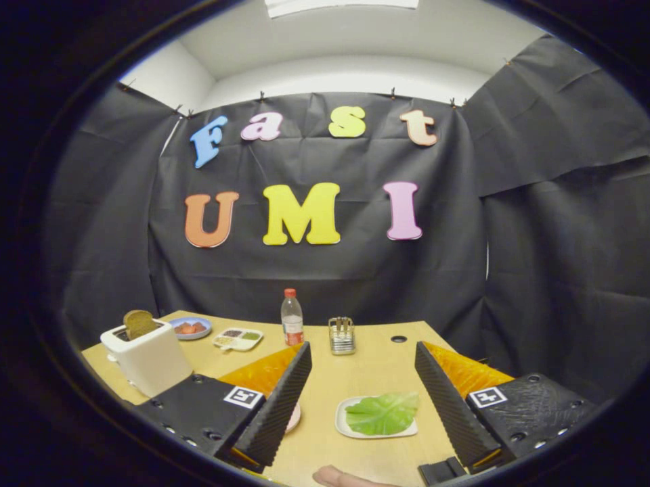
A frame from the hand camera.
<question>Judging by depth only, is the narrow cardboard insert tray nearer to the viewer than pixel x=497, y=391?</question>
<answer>not found</answer>
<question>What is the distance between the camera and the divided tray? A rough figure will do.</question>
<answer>628 millimeters</answer>
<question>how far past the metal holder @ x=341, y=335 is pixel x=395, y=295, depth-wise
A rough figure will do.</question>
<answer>344 millimeters</answer>
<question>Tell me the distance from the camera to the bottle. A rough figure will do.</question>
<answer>573 millimeters</answer>
